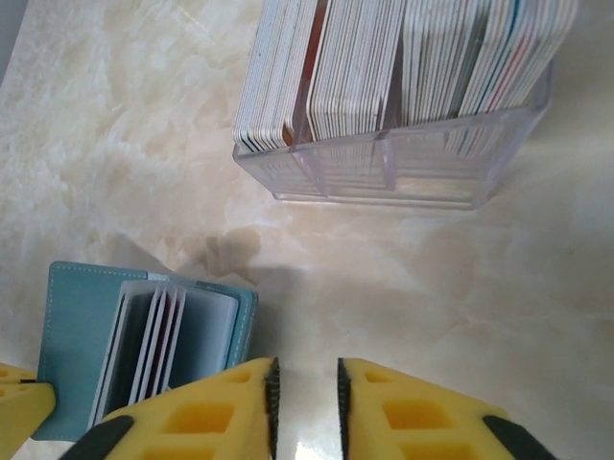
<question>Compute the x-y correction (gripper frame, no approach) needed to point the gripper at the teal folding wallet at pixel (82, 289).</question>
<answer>Left by 12.8 centimetres and down by 4.9 centimetres.</answer>
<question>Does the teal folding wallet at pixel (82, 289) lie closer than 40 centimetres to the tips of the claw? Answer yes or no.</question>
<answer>Yes.</answer>
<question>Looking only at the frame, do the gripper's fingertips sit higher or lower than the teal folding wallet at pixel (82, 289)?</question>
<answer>Lower.</answer>
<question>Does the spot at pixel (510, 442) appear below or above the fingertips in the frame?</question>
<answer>Below.</answer>
